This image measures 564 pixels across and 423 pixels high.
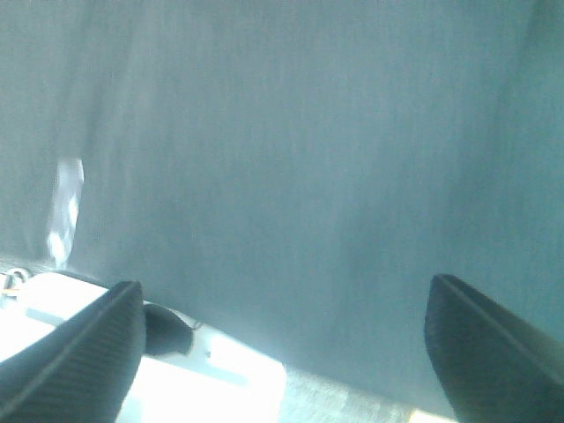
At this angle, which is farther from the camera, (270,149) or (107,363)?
(270,149)

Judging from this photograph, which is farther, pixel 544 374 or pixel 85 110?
pixel 85 110

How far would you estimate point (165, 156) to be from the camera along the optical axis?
37.4 centimetres

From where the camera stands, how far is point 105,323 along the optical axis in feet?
0.312

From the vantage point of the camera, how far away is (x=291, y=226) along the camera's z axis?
1.185 ft

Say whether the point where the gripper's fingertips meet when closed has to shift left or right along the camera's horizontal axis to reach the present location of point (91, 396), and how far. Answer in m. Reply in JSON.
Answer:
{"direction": "left", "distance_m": 0.039}

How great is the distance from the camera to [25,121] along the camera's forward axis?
390 mm

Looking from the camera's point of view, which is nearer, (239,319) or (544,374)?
(544,374)

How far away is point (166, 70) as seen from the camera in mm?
371

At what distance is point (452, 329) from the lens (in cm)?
10.5

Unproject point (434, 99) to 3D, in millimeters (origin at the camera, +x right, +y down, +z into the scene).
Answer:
(117, -75, 340)

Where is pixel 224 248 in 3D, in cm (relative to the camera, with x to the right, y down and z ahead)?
(-4.9, 4.4, 37.0)

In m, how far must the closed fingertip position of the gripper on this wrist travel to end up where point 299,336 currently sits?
0.258

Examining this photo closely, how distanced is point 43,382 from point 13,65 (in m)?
0.400

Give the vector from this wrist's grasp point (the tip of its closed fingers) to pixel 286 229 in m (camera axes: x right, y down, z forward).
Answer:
(0.004, -0.004, 0.242)

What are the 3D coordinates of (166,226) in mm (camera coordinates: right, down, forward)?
(-99, 25, 376)

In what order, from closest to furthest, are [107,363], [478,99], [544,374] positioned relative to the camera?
[544,374], [107,363], [478,99]

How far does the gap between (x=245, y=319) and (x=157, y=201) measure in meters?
0.125

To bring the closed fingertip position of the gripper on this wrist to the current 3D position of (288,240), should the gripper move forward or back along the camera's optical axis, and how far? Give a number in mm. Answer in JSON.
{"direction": "forward", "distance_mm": 242}

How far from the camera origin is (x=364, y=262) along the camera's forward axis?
353 mm

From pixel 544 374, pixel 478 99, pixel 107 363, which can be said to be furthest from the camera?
pixel 478 99

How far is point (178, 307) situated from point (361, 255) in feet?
0.527

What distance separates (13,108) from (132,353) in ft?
1.191

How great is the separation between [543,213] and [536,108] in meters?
0.078

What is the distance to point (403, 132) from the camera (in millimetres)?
345

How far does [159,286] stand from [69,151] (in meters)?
0.142

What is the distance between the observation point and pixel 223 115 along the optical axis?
366mm
